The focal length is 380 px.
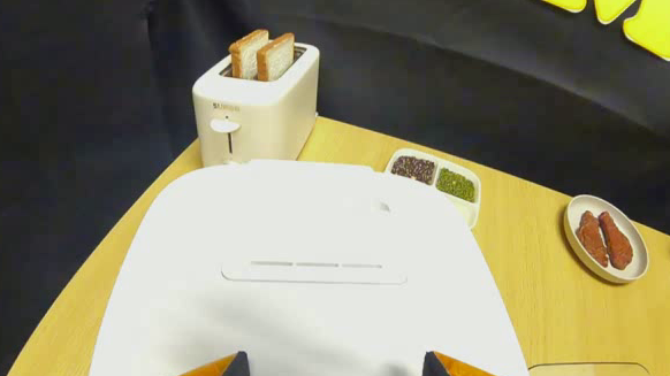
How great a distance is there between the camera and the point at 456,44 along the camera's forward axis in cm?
55.4

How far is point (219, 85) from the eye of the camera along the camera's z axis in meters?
0.396

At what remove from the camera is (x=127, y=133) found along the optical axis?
66.9cm

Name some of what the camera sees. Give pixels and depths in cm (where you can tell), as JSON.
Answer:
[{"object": "white rice cooker", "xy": [305, 298]}, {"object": "toaster", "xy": [254, 109], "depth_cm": 38.8}, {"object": "small divided dish", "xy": [439, 183]}]

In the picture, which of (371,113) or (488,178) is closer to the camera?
(488,178)

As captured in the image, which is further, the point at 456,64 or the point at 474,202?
the point at 456,64

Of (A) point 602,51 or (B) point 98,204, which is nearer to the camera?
(A) point 602,51

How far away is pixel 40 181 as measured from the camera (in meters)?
0.532

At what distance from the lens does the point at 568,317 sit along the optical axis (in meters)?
0.372

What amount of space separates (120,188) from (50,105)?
29.0 cm

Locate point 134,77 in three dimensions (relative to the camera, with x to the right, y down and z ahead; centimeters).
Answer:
(-39.4, -25.2, 61.5)

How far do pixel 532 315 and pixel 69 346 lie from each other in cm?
51.7

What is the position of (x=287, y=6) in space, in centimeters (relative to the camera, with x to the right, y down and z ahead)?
(-8.5, -35.8, 56.1)

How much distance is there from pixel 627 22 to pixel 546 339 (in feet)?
1.994

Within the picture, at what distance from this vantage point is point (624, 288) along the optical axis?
16.54 inches

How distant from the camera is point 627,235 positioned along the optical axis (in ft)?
1.630

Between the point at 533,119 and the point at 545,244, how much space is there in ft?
0.918

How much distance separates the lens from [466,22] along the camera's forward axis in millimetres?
526
